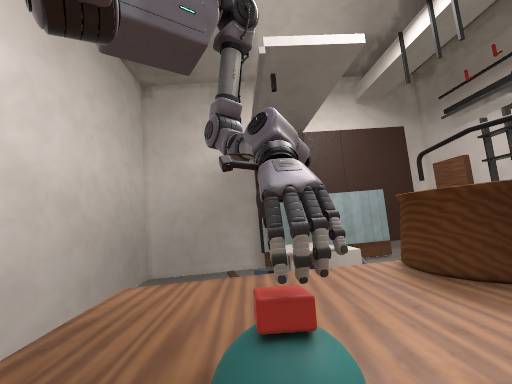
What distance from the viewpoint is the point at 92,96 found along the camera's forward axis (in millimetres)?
3167

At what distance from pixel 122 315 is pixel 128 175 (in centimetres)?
404.5

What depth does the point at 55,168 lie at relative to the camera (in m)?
2.422

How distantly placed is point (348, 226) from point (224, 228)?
2362 mm

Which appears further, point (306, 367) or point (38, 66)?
point (38, 66)

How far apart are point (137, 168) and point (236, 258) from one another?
2481mm

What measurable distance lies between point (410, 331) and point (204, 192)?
4.570 m

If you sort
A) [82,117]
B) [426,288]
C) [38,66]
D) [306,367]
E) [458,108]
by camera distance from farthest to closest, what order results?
1. [458,108]
2. [82,117]
3. [38,66]
4. [426,288]
5. [306,367]

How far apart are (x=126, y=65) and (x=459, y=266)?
518.0 centimetres

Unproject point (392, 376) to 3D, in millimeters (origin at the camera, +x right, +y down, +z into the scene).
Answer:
(137, 185, 242)

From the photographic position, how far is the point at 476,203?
50.9cm

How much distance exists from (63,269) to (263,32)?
406.9 centimetres

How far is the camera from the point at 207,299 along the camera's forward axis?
0.535 metres

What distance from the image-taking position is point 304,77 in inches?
112.49

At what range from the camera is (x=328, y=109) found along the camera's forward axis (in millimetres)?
5087

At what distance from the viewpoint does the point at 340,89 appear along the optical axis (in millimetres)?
5157

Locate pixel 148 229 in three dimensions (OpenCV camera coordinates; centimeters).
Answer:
(-203.8, 71.1, 458.2)

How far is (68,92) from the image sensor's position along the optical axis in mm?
2704

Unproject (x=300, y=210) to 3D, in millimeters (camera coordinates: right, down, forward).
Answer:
(45, 19, 244)

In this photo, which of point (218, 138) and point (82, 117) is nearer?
point (218, 138)

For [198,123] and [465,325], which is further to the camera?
[198,123]

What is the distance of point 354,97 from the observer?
515.6cm

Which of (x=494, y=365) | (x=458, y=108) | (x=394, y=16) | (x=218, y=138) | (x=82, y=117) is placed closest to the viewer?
(x=494, y=365)
